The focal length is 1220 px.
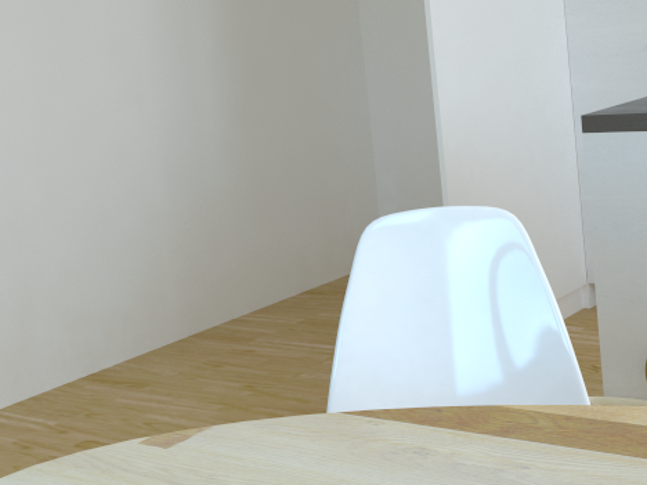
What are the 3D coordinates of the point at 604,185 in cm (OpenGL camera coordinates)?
(63, 13, -278)

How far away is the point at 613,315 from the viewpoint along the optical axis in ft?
9.30

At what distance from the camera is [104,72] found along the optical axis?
4599mm

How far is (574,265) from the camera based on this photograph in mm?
4764

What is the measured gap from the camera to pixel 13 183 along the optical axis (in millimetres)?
4266

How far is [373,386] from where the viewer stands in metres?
2.01

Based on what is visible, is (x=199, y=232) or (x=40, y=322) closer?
(x=40, y=322)

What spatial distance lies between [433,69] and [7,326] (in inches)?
68.0

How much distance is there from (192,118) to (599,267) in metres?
2.53

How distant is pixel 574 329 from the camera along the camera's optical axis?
459 centimetres

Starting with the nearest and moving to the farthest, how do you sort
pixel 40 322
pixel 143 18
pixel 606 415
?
pixel 606 415 < pixel 40 322 < pixel 143 18

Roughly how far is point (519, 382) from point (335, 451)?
0.61 meters

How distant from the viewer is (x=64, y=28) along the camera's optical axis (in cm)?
443

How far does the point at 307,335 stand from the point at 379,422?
334 cm

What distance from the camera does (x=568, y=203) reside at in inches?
186

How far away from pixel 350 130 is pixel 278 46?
2.16 ft

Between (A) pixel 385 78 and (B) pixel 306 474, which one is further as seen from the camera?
(A) pixel 385 78

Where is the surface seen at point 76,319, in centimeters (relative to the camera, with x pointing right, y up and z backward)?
(-92, -29, -454)

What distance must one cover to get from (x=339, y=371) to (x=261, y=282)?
3.40m

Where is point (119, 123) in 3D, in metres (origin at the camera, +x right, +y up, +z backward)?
(-0.79, 0.46, -4.67)

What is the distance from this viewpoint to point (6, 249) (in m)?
4.25

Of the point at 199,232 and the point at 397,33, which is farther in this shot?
the point at 397,33

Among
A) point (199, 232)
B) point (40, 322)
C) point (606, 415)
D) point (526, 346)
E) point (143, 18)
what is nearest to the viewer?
point (606, 415)
